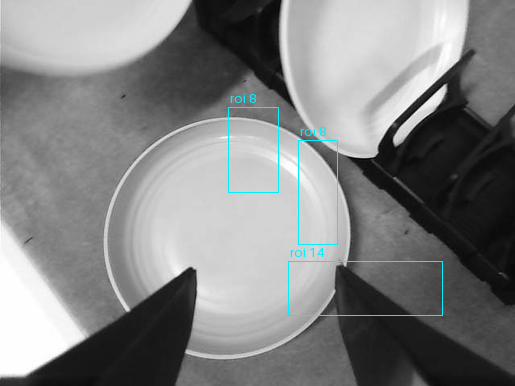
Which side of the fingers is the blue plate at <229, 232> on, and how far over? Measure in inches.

Left by 1.2 inches

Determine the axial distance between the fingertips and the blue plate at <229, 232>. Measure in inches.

7.0 inches

